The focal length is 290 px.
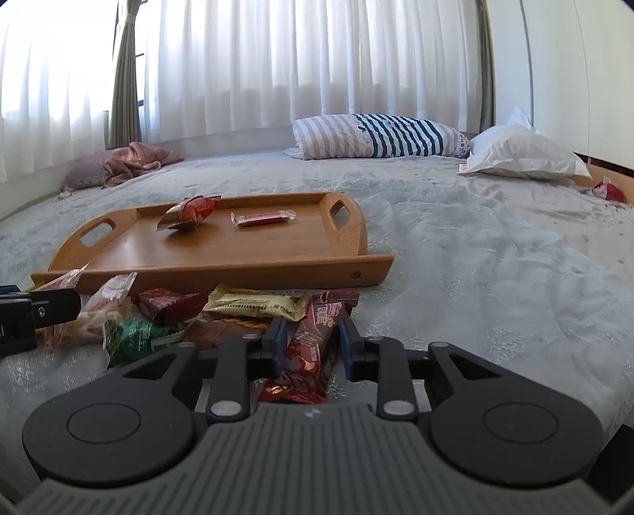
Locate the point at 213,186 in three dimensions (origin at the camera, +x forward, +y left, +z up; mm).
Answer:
(666, 243, 156)

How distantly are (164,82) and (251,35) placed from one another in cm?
61.2

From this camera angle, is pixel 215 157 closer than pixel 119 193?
No

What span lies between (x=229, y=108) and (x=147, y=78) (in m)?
0.616

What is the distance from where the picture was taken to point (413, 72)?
1.519 meters

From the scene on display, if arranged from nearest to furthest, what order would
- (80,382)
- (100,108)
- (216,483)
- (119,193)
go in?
(216,483) < (80,382) < (119,193) < (100,108)

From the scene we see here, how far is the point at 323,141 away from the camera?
120.1 cm

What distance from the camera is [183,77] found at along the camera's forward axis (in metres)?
1.450

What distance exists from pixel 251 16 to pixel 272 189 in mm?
1513

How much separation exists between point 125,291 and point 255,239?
162 mm

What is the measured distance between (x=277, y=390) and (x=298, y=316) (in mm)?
54

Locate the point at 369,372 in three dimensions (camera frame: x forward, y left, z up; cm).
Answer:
(9.2, -1.8, -4.0)

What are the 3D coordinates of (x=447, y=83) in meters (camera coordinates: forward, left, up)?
(1.528, -0.848, 1.079)

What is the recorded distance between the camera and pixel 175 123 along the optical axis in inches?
62.10

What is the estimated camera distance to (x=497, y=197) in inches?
21.41

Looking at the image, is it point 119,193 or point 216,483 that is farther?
point 119,193

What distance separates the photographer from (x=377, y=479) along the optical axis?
0.037 m

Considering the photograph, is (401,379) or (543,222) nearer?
(401,379)

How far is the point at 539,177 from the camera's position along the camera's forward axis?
31.72 inches

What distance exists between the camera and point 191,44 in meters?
1.365

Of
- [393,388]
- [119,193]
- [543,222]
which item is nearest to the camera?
[393,388]

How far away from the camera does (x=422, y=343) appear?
0.549 feet

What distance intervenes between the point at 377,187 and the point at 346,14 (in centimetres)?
156.4
